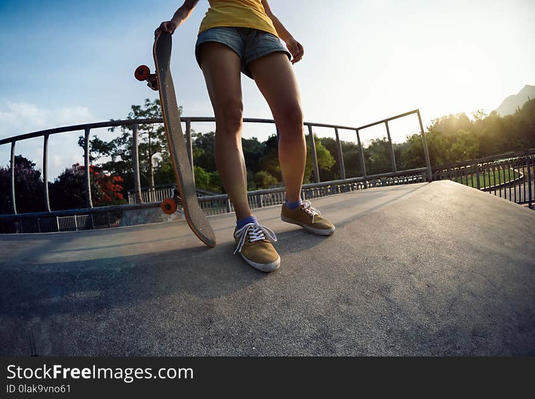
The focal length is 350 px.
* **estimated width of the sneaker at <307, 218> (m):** 0.11
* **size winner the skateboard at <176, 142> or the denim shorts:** skateboard
